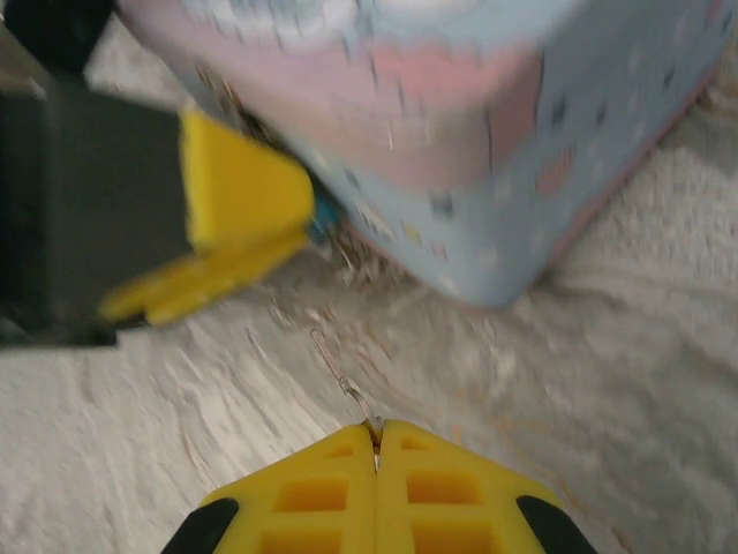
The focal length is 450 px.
Prompt: How far off is the surface at <600, 344> from whoever took this picture?
Response: The camera is 0.139 metres from the surface at <600, 344>.

Prompt: How far is the surface at <584, 443> to the key at <343, 375>?
Response: Roughly 0.089 metres in a straight line.

Prompt: Length of the straight line joining the surface at <39, 181> and the surface at <54, 246>?
Response: Best guess: 0.018 metres.

Prompt: How far away from the viewer does the key at <343, 375> sit?
Response: It's roughly 0.180 metres from the lens.

Prompt: How far from the camera would you say the surface at <39, 181> is?
Response: It's about 0.105 metres away.

